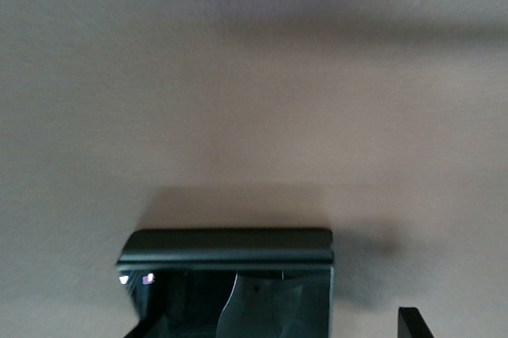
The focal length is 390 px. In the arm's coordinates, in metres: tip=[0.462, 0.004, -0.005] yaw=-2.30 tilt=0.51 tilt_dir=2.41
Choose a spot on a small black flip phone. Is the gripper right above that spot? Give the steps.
Small black flip phone: at (231, 310)
Going straight down, the gripper lands at: (284, 315)
Error right in the picture ≈ -0.019 m
Error up in the picture ≈ 0.021 m
Picture right, in the arm's axes = (cos(yaw), sin(yaw)) = (cos(-2.30), sin(-2.30)) = (-0.666, -0.746)
Picture up, in the arm's axes = (-sin(yaw), cos(yaw)) = (0.746, -0.666)
Move = error right · picture right + error up · picture up = -0.019 · (-0.666, -0.746) + 0.021 · (0.746, -0.666) = (0.028, 0.000) m
Target = tip + move = (0.462, 0.004) + (0.028, 0.000) = (0.490, 0.004) m
Distance to move = √(0.028² + 0.000²) = 0.028 m
Lined up (within 0.02 m)? 0.028 ≥ 0.02, so no
